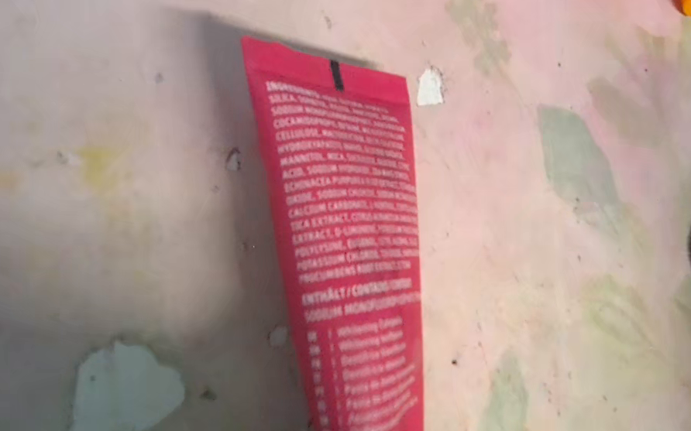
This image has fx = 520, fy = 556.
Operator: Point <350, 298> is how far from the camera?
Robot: Point <350, 298> sits 9.4 cm from the camera.
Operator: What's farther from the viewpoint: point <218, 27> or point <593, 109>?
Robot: Of point <218, 27> and point <593, 109>, the more remote from the camera is point <593, 109>.
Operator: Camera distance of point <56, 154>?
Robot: The camera's distance to point <56, 154> comes out to 9.3 cm.
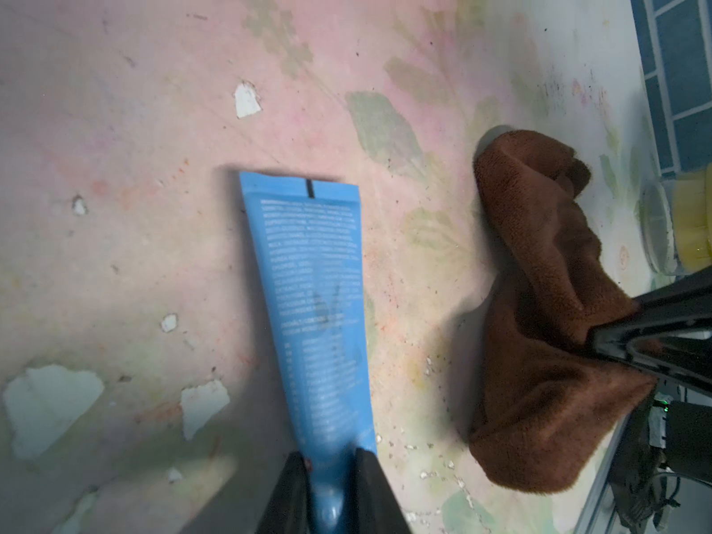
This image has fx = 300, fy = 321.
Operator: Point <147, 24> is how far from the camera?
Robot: Point <147, 24> sits 8.6 cm from the camera.
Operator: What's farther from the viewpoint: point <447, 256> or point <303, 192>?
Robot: Of point <447, 256> and point <303, 192>, the more remote from the camera is point <447, 256>.
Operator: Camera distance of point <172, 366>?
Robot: The camera's distance to point <172, 366> comes out to 8.1 cm.
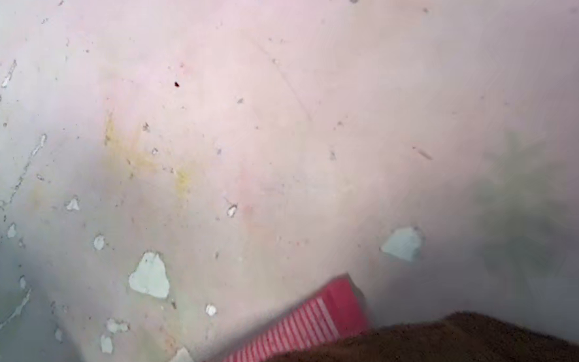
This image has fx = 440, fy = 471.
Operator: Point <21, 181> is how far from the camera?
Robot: Point <21, 181> sits 21.2 cm from the camera.
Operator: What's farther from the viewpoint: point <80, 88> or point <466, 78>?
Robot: Of point <80, 88> and point <466, 78>, the more remote from the camera is point <80, 88>.
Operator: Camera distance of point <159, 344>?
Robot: The camera's distance to point <159, 344> comes out to 17.5 cm.
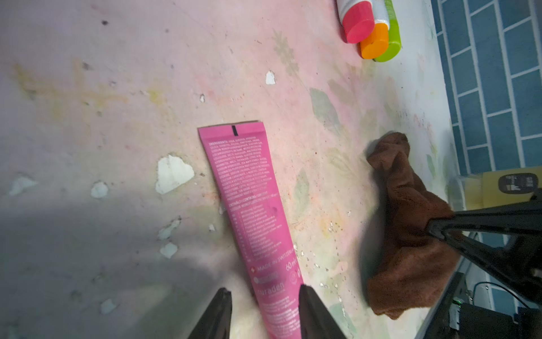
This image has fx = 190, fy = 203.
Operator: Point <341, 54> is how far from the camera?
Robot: Point <341, 54> sits 20.5 cm from the camera.
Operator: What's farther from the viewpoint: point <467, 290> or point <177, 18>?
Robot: Of point <467, 290> and point <177, 18>, the more remote from the camera is point <467, 290>.
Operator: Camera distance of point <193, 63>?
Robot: The camera's distance to point <193, 63> comes out to 11.3 cm.
